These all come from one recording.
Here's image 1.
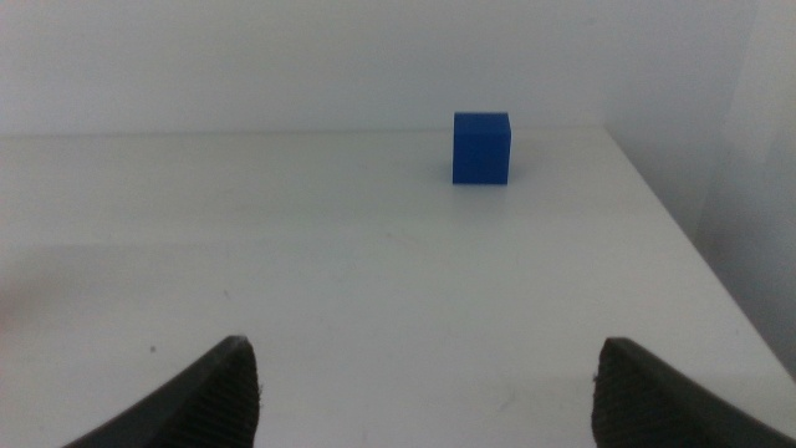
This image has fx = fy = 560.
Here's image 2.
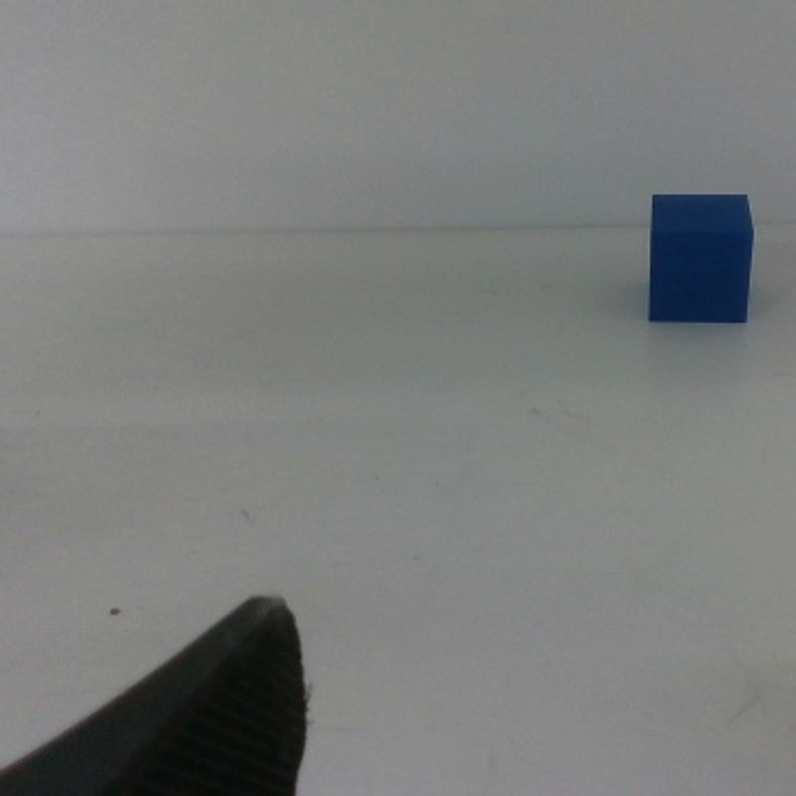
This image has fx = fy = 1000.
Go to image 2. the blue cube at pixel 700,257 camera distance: 49.6 centimeters
